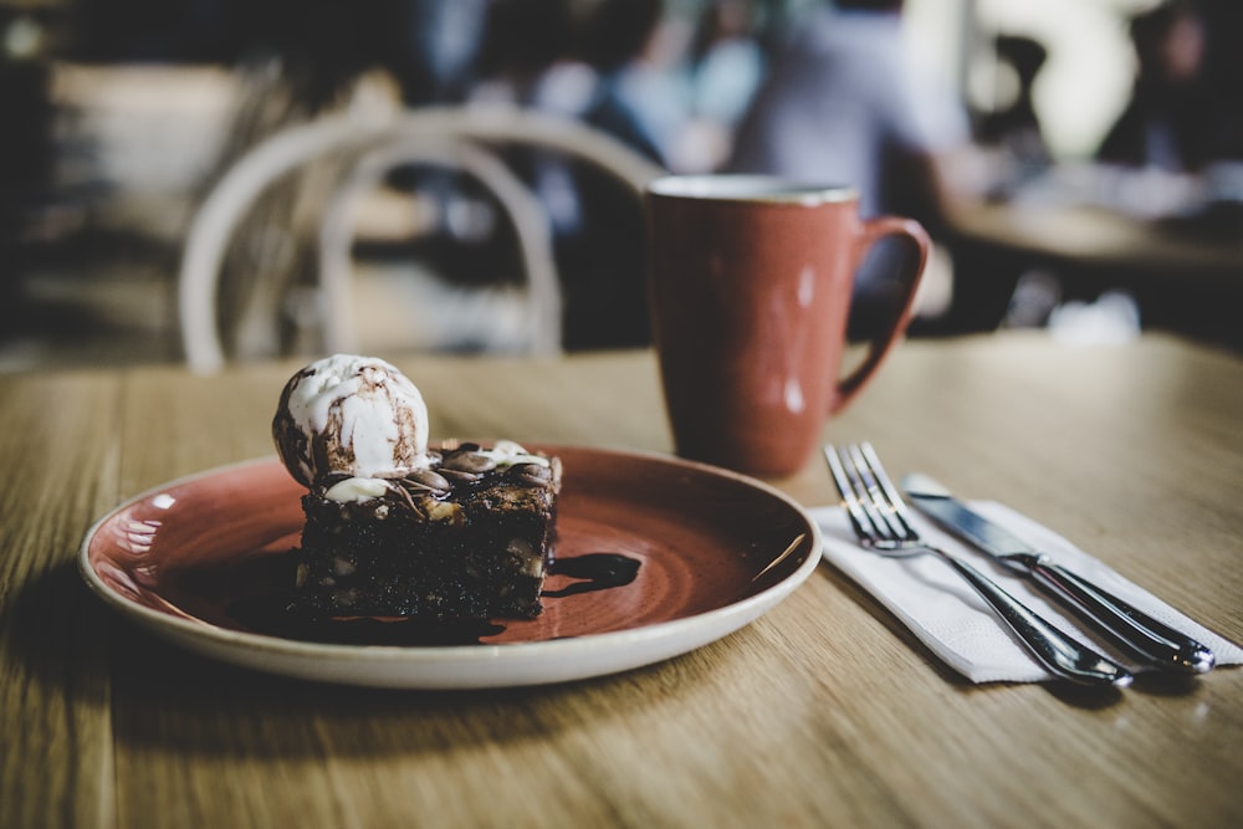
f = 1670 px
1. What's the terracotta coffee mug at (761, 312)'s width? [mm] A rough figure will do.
106
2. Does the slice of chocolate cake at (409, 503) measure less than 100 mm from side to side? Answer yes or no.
Yes
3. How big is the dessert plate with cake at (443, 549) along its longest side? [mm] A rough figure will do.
205
